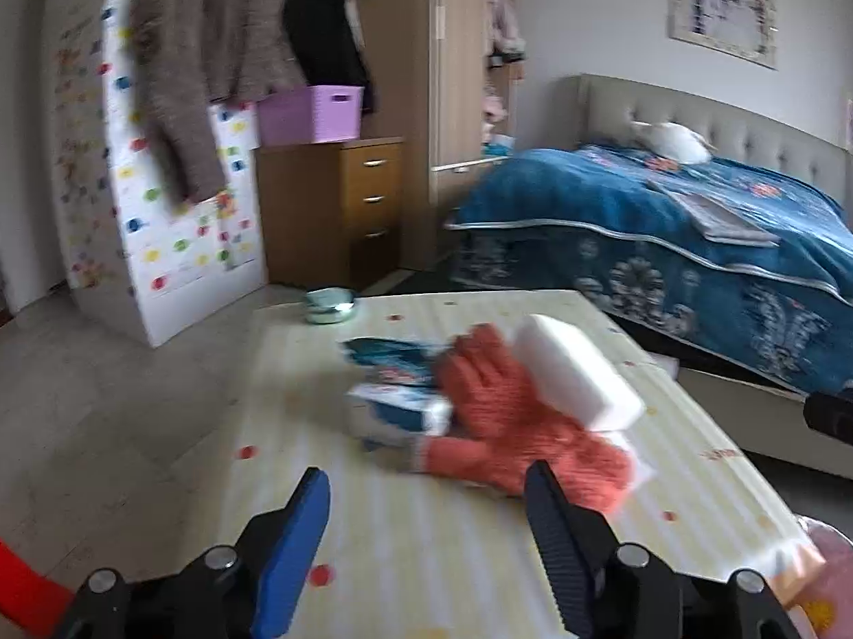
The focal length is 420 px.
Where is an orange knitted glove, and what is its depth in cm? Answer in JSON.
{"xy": [496, 410], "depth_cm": 29.4}
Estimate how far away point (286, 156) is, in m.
1.335
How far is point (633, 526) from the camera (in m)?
0.244
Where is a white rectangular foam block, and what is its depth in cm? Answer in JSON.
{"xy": [577, 370], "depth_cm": 27.8}
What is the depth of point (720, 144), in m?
1.678
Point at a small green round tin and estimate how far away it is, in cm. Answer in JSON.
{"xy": [328, 307], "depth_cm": 47.2}
